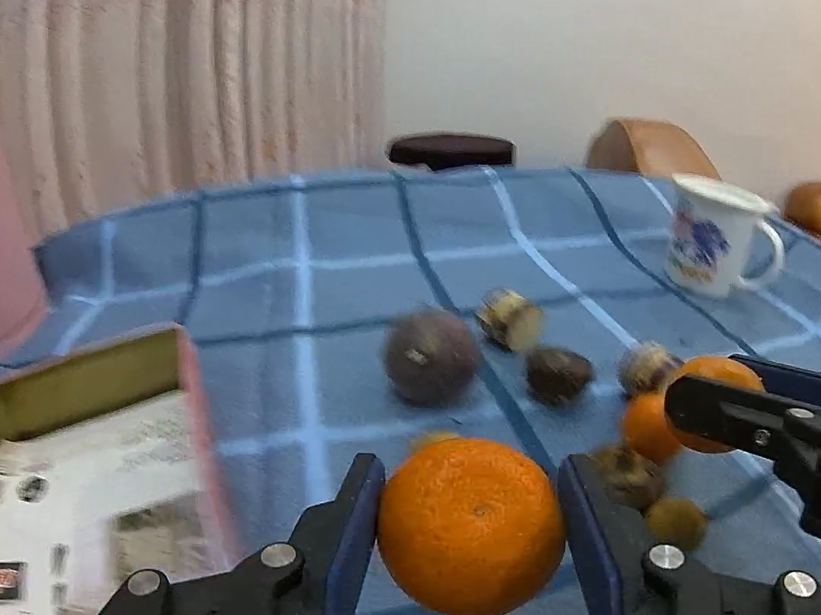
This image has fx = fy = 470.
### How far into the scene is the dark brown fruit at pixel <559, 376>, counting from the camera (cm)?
Depth: 24.5 centimetres.

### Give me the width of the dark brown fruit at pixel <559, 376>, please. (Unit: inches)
Just about 1.4 inches.

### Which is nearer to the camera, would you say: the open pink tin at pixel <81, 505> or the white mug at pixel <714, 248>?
The open pink tin is nearer.

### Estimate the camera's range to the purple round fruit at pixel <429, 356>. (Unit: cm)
Depth: 22.3 centimetres.

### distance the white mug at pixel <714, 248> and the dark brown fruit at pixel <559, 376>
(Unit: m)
The distance is about 0.233 metres.

